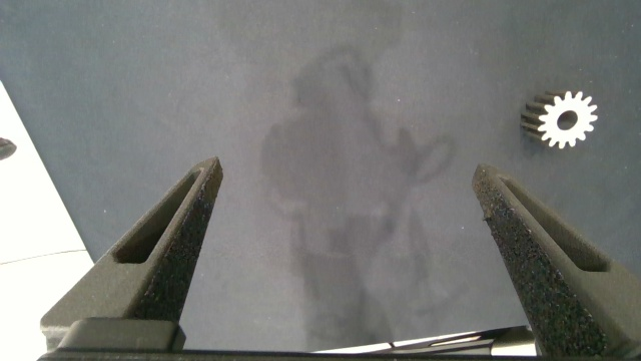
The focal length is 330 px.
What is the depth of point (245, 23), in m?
0.25
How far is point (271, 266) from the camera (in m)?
0.32
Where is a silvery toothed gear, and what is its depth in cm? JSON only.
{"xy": [557, 116], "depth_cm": 24.2}
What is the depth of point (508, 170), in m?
0.28
